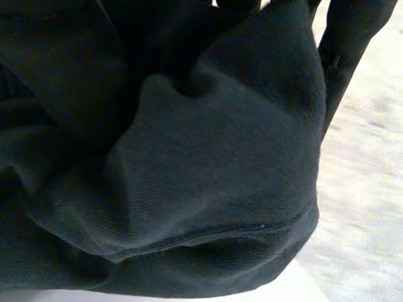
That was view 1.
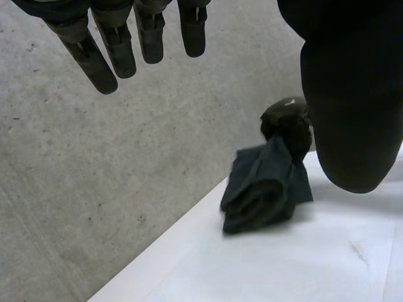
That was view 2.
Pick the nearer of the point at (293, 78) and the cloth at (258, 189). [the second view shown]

cloth at (258, 189)

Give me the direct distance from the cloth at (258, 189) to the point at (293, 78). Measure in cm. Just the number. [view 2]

110.0

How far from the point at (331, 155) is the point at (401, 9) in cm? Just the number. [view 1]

23.6

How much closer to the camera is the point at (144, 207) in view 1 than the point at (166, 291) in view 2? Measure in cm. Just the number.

39.3

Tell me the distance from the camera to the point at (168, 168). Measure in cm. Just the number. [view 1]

6.6

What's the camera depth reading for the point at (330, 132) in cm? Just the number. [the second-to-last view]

50.6

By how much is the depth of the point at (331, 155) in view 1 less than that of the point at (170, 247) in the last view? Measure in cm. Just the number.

11.4

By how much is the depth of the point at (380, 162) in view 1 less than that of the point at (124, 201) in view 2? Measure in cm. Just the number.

15.8

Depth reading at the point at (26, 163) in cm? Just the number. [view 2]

55.1

